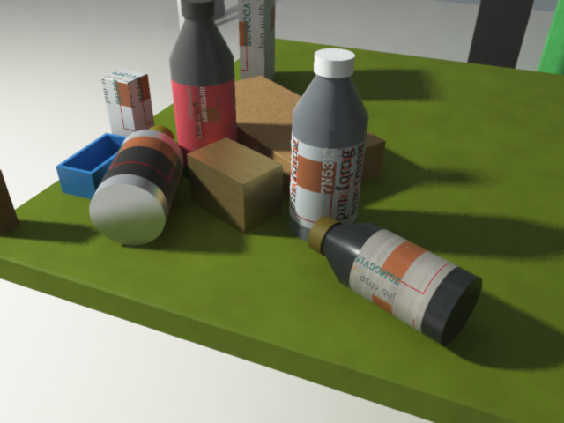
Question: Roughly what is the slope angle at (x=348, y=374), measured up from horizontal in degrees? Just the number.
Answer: 90

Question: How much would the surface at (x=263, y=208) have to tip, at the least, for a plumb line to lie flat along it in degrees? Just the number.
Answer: 0

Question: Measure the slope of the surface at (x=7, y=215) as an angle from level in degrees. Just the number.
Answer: 90

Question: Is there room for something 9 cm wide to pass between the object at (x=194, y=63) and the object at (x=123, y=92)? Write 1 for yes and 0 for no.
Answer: 0

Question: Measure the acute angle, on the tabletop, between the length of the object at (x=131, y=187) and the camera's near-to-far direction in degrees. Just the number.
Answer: 1

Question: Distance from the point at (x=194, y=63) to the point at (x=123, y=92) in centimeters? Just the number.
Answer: 11

